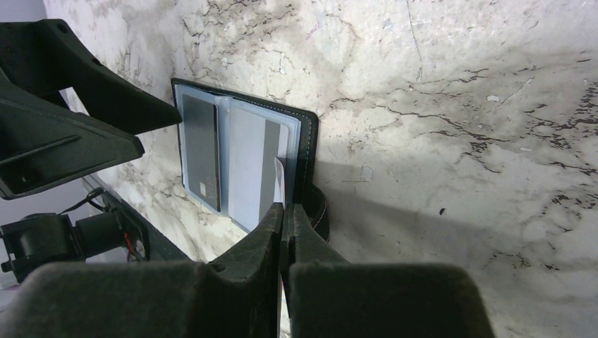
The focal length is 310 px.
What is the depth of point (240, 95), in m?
0.208
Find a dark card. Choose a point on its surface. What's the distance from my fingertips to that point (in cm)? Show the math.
Where the fingertips would meet: at (287, 208), depth ≈ 14.9 cm
Dark card: at (200, 119), depth ≈ 23.0 cm
Ahead = object depth - fingertip depth = 23.0 - 14.9 = 8.1 cm
Right of the fingertips ≈ -6.9 cm
Down from the fingertips ≈ -5.7 cm
Total distance = sqrt(ahead^2 + right^2 + down^2) = sqrt(8.1^2 + (-6.9)^2 + (-5.7)^2) = 12.1 cm
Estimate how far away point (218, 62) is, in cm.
21.7
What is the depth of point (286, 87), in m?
0.177
